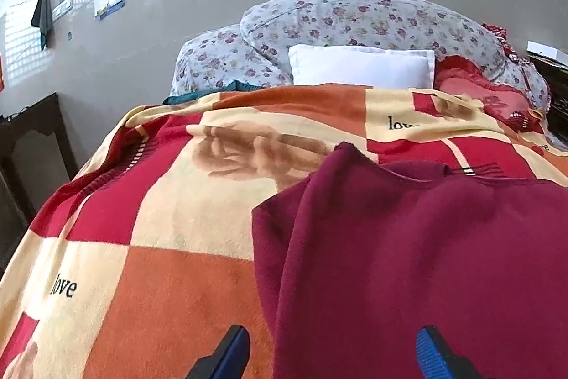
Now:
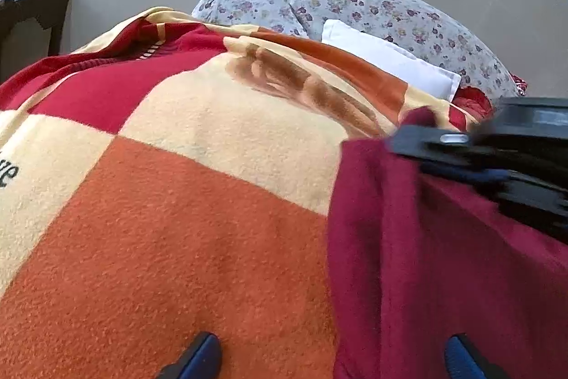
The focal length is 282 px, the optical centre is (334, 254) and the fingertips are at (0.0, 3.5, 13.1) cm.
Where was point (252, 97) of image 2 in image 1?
[207, 185]
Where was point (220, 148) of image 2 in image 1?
[191, 235]
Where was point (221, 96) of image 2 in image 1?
[184, 194]
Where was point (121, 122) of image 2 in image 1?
[129, 236]
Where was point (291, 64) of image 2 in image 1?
[239, 132]
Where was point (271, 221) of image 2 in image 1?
[231, 277]
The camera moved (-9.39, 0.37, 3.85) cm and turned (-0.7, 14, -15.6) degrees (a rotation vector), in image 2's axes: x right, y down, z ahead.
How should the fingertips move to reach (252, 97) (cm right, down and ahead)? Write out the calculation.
In image 1: (207, 185)
Lens distortion: large, but it has little effect on this depth
With the camera's turn undone = (207, 185) rotated by (0.7, -14, 15.6) degrees = (141, 124)
Disparity in x = 141 − 252 = -111 px
Pixels from centre = 141 − 334 = -193 px
Depth = (focal length × move right − pixels from centre × move ahead) ÷ disparity = (282 × (-9.39) − (-193) × 3.85) ÷ (-111) = (-2647.98 − (-743.05)) ÷ (-111) = -1904.93 ÷ (-111) = 17.2 cm
Right of the camera ≈ -5.8 cm
Down from the camera ≈ -11.2 cm
Offset = (right, down, depth) − fingertips = (-5.8, -11.2, 17.2) − (0.0, 3.5, 13.1) = (-5.8, -14.7, 4.1) cm
Between the fingers? no
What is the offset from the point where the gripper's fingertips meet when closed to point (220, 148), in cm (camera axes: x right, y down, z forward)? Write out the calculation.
In image 1: (191, 235)
Lens distortion: too large to triangulate
Depth ≈ 13.9 cm
Right of the camera ≈ -6.3 cm
Down from the camera ≈ -5.9 cm
Offset = (right, down, depth) − fingertips = (-6.3, -5.9, 13.9) − (0.0, 3.5, 13.1) = (-6.3, -9.4, 0.8) cm
Between the fingers? no
